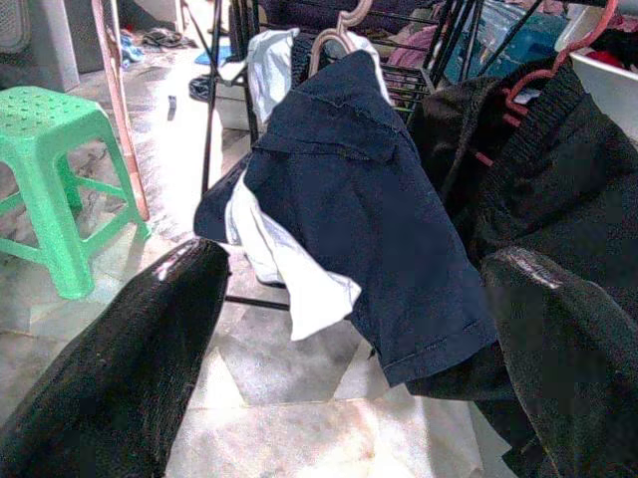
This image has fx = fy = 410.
Which would the camera see as farther away: the spot at pixel [208, 452] or the navy garment at [369, 219]? -> spot at pixel [208, 452]
Which would the camera see as farther away: the spot at pixel [274, 362] or the spot at pixel [557, 79]? -> spot at pixel [274, 362]
Which would the camera see as farther away: the spot at pixel [513, 230] or the spot at pixel [591, 364]? -> spot at pixel [513, 230]
camera to the spot at pixel [497, 210] distance pls
I need it in centimeters. Just the number. -> 37.7
If I'm looking through this camera, how far away is the spot at pixel [419, 203] (centimeters)? Just the number. -> 33.5
